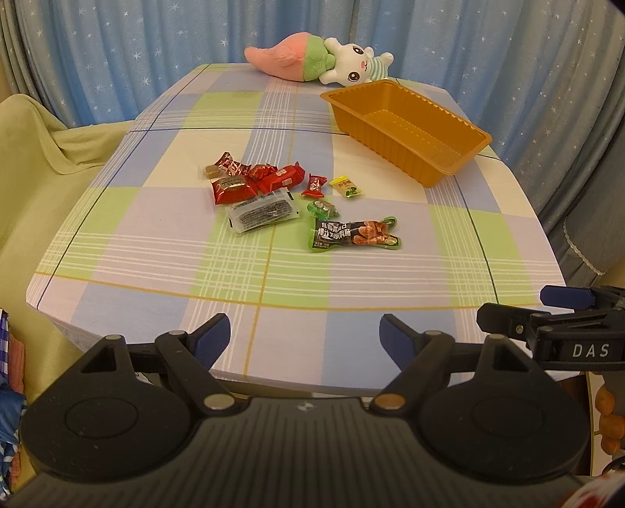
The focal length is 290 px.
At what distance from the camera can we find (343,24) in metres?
0.67

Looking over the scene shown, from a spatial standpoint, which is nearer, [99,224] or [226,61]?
[99,224]

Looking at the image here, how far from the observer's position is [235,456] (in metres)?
0.04

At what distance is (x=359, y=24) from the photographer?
2.231 feet

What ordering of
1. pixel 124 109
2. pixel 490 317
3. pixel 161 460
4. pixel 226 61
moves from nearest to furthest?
pixel 161 460, pixel 490 317, pixel 226 61, pixel 124 109

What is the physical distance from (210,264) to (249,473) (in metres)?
0.30

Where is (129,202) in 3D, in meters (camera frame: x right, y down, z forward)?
(-0.263, -0.068, 0.378)

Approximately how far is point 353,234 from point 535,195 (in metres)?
1.34

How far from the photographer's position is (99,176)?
414mm

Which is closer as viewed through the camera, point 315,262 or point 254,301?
point 254,301

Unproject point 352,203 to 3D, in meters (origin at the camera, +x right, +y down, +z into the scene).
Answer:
(0.066, -0.062, 0.398)

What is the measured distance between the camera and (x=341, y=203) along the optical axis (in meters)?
0.40

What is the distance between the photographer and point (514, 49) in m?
0.63

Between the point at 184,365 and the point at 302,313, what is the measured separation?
0.23 m

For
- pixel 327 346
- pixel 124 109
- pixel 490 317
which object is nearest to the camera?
pixel 490 317

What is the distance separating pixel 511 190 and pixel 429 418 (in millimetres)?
569

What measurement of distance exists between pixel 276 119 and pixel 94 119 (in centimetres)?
100.9

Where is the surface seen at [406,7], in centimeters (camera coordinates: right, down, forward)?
(31.5, -75.1, 63.6)

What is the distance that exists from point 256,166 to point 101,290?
27.1cm

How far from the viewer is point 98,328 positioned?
26.0 centimetres

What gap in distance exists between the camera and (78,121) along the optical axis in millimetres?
926

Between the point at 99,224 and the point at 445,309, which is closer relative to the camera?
the point at 445,309

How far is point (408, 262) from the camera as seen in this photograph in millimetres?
341
